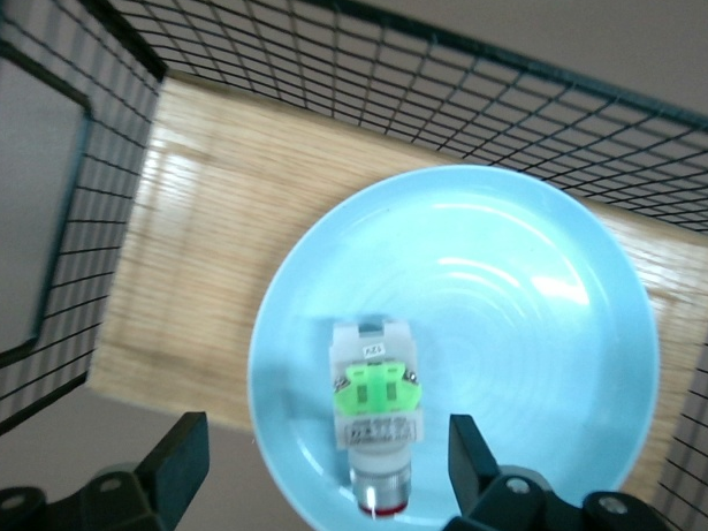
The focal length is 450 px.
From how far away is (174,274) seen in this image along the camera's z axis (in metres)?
0.21

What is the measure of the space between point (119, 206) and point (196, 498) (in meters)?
0.28

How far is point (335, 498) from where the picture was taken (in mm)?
202

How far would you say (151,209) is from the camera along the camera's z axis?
8.02 inches

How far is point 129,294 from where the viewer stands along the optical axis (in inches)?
8.07

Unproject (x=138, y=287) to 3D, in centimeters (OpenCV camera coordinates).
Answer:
(-9.9, 1.0, 20.5)

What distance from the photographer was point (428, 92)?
6.74 inches

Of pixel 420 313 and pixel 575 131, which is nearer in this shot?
pixel 575 131

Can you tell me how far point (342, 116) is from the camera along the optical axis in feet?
0.66

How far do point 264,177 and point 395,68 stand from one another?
91 mm

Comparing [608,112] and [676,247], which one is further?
[676,247]

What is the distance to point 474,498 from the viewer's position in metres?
0.12

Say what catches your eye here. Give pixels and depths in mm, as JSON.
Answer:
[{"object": "red button", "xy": [375, 424], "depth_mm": 182}, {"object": "plate", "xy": [535, 339], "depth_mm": 210}]

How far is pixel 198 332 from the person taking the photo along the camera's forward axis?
0.21 metres

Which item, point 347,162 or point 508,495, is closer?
point 508,495

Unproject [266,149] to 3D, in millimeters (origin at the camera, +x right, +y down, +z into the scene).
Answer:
(-40, -53, 205)

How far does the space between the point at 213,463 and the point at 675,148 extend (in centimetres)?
37.5

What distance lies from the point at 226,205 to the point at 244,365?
76 mm
